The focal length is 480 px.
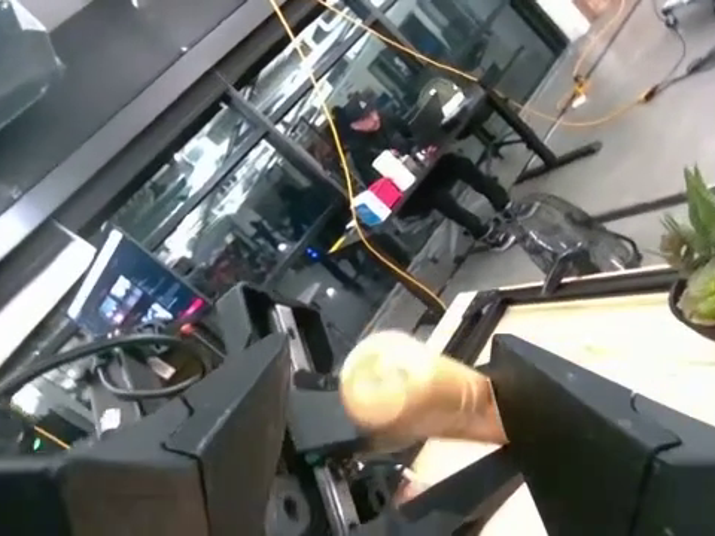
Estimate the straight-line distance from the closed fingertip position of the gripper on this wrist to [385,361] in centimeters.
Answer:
2.5

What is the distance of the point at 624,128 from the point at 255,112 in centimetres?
249.1

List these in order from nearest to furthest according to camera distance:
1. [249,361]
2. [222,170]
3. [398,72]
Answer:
[249,361]
[222,170]
[398,72]

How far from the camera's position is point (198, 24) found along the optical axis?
137.35 inches

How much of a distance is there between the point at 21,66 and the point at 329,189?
81.85 inches

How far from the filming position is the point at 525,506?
0.487m

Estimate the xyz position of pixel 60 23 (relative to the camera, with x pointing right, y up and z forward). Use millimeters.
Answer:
(-1970, 1623, 3162)

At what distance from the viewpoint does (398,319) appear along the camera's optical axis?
3.655 metres

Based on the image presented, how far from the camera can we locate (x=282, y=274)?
3734 millimetres

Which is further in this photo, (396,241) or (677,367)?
(396,241)

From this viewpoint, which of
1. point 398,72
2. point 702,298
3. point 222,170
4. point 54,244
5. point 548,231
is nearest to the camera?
point 702,298

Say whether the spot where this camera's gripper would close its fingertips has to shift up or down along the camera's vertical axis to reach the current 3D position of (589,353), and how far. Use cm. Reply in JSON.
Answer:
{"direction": "down", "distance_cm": 8.2}

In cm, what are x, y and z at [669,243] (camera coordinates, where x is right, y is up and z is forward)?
(28.1, 2.2, 43.5)

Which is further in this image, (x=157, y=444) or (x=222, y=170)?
(x=222, y=170)

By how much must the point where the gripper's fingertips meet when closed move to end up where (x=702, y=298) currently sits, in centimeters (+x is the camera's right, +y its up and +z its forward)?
(28.0, -0.7, 29.6)

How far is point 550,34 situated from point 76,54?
4.323 meters

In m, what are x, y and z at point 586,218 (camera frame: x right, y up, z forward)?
(0.916, 0.200, 1.939)

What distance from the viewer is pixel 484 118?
349.7cm

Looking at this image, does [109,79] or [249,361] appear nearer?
[249,361]

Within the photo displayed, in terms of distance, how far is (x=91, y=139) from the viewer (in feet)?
10.427

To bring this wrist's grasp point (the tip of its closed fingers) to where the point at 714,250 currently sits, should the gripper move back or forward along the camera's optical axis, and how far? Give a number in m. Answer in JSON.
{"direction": "forward", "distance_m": 0.297}

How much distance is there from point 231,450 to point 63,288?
3.638 metres

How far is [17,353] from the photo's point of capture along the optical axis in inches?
119.36

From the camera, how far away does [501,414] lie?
0.101 meters

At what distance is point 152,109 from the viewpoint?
3326mm

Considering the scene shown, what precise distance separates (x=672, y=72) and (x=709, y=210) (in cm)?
322.0

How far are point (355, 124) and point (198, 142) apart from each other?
1.166 metres
